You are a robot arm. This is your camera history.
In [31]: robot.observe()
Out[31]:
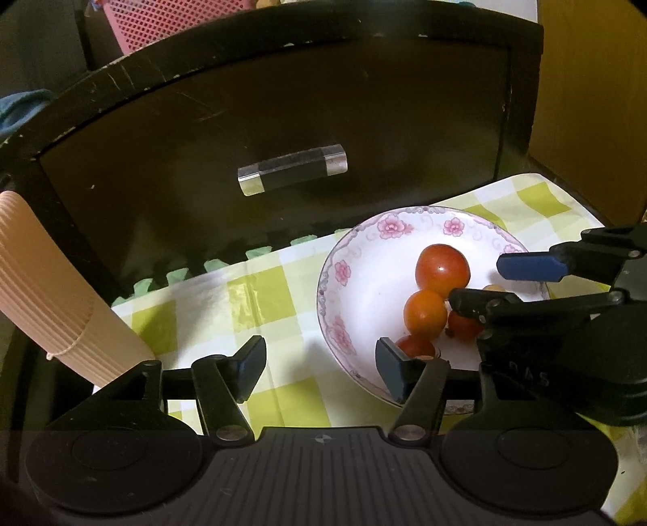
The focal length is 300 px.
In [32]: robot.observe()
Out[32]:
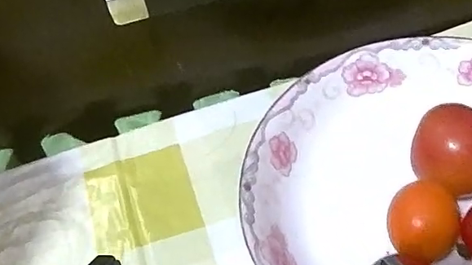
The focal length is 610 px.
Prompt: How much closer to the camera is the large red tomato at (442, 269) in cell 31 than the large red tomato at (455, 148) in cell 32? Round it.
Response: 5 centimetres

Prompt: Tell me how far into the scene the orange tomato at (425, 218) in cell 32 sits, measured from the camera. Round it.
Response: about 24 centimetres

